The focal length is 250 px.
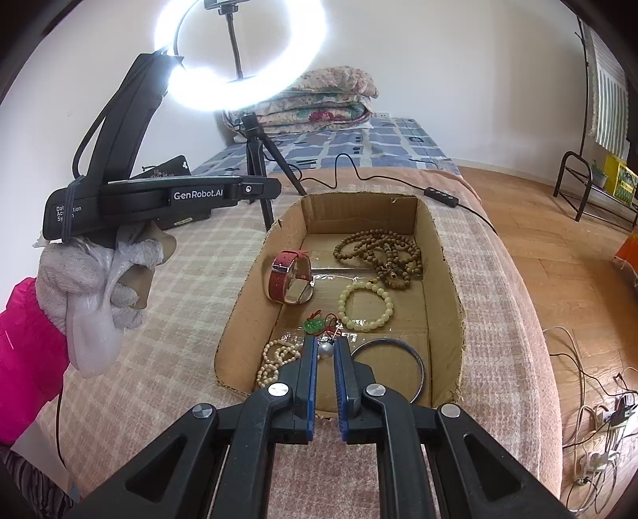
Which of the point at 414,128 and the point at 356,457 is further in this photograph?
the point at 414,128

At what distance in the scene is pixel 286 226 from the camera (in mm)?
296

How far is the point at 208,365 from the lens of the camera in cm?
22.4

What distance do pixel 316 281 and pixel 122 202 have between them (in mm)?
222

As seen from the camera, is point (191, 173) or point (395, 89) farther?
point (395, 89)

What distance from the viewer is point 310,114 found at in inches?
37.57

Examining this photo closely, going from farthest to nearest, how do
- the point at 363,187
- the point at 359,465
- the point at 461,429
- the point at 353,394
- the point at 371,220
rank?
the point at 363,187
the point at 371,220
the point at 359,465
the point at 353,394
the point at 461,429

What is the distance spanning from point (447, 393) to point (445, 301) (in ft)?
0.265

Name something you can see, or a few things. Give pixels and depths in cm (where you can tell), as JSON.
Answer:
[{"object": "counter", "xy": [180, 319], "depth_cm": 27.1}, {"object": "cream bead bracelet", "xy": [365, 306]}, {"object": "thin dark metal bangle", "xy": [419, 359]}, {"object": "red-strapped wristwatch", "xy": [289, 279], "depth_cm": 24.1}, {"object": "small white pearl strand", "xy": [275, 359]}, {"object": "shallow open brown cardboard box", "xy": [359, 215], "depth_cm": 32.3}]

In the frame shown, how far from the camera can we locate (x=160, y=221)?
0.449 m

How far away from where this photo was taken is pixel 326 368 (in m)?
0.203

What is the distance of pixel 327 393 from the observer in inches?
7.39

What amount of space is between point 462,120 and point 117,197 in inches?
69.30

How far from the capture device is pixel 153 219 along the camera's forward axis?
0.323ft

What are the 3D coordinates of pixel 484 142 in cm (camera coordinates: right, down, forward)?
(110.0, -90.7, 118.9)

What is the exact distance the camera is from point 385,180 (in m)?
0.474

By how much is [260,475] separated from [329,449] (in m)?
0.148

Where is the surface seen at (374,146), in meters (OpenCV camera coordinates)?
(0.179, -0.436, 0.724)
